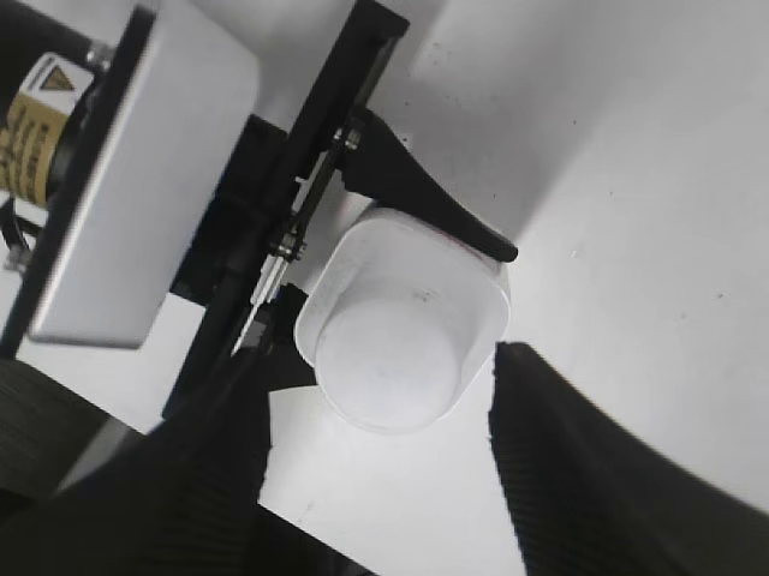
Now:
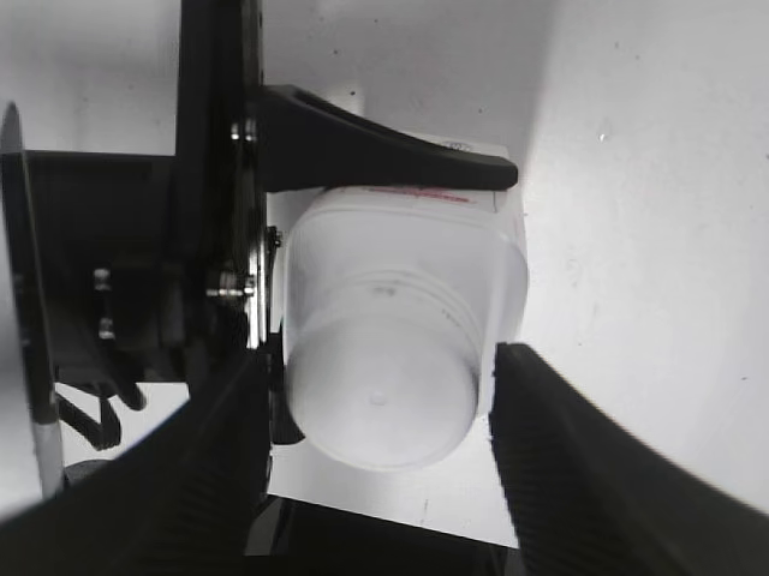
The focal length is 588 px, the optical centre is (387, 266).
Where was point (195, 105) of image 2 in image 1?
[320, 106]
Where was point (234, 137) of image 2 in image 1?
[336, 137]
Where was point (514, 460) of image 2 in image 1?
on the gripper
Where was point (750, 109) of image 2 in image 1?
[680, 279]
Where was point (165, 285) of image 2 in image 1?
[248, 225]
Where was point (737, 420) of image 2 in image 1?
hidden
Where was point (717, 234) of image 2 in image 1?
[623, 359]
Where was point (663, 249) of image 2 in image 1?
[582, 354]
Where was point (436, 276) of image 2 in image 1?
[450, 301]
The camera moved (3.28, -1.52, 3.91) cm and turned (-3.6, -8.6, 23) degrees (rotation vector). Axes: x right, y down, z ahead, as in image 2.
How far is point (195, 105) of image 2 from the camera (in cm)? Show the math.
Same point in image 1: (320, 106)
Lens distortion: small
Without the rotation = (320, 106) rotated by (3.6, 8.6, -23) degrees = (341, 91)
Disparity in x = 341 − 195 = 146 px
Pixels from centre = 341 − 387 = -46 px
Depth = (focal length × move right − pixels from centre × move ahead) ÷ disparity = (588 × 3.28 − (-46) × 3.91) ÷ 146 = (1928.64 − (-179.86)) ÷ 146 = 2108.5 ÷ 146 = 14.4 cm
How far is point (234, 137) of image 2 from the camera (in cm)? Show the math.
Same point in image 1: (336, 137)
Lens distortion: small
Without the rotation = (336, 137) rotated by (3.6, 8.6, -23) degrees = (368, 113)
Disparity in x = 368 − 234 = 134 px
Pixels from centre = 368 − 387 = -19 px
Depth = (focal length × move right − pixels from centre × move ahead) ÷ disparity = (588 × 3.28 − (-19) × 3.91) ÷ 134 = (1928.64 − (-74.29)) ÷ 134 = 2002.93 ÷ 134 = 14.9 cm
